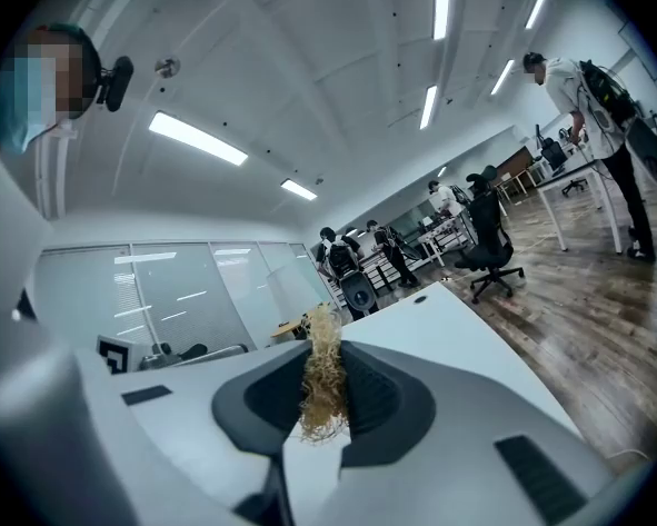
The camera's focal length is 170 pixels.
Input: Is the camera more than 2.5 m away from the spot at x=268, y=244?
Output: yep
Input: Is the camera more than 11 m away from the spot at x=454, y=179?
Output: nope
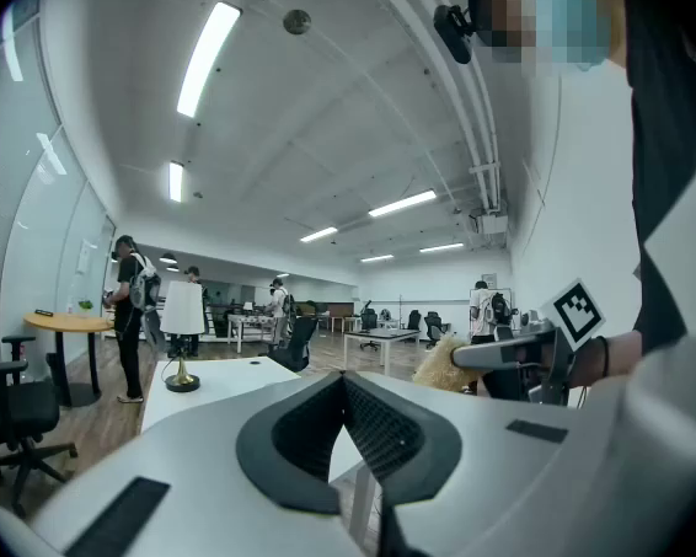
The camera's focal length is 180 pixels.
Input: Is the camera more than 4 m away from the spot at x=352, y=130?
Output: nope
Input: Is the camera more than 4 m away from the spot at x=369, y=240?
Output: yep
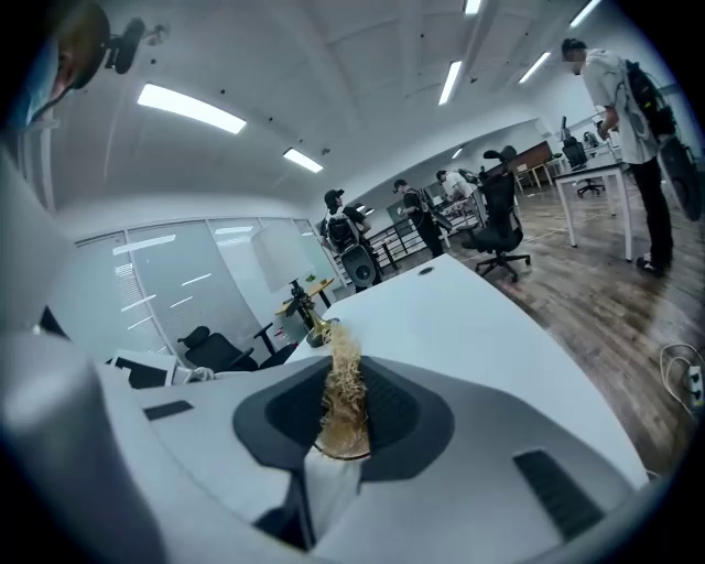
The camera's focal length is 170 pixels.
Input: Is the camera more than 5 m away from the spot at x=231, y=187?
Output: nope
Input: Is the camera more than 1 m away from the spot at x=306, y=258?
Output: nope
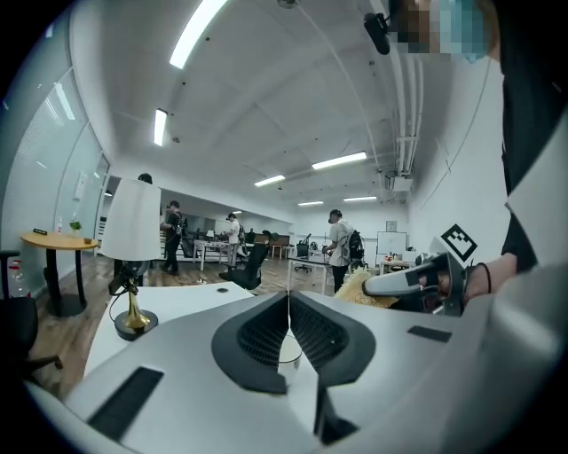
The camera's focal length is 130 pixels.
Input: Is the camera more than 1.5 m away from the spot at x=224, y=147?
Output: yep
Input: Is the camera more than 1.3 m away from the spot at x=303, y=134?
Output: yep
